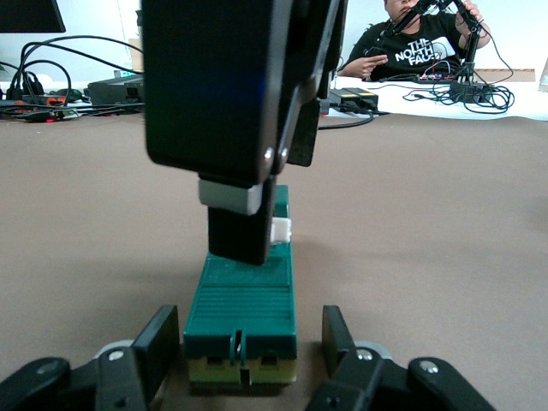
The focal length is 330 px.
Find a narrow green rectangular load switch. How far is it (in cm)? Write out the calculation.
Location: (241, 331)
Edge pixels: (189, 316), (294, 311)
Apparent span = √((294 − 189)² + (316 − 311)²) = 105 px
Real span ≈ 4.3 cm
Distance = focal length × real span ÷ apparent span = 330 × 4.3 ÷ 105 = 13.5 cm
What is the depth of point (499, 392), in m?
0.134
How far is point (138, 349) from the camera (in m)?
0.117
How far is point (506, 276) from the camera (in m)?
0.199
